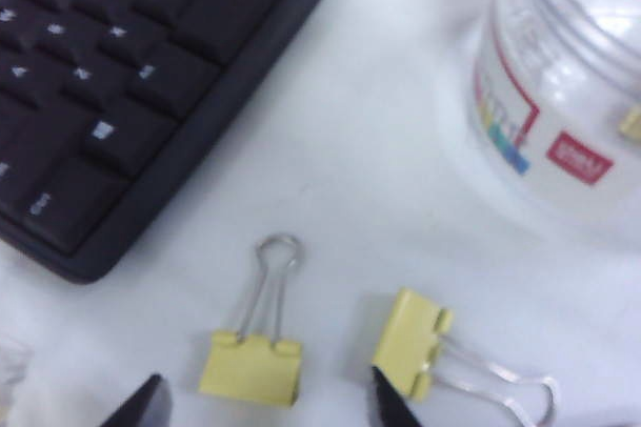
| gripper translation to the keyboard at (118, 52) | left by 6 cm, then up by 4 cm, then forward by 10 cm |
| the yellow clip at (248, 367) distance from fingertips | 4 cm |
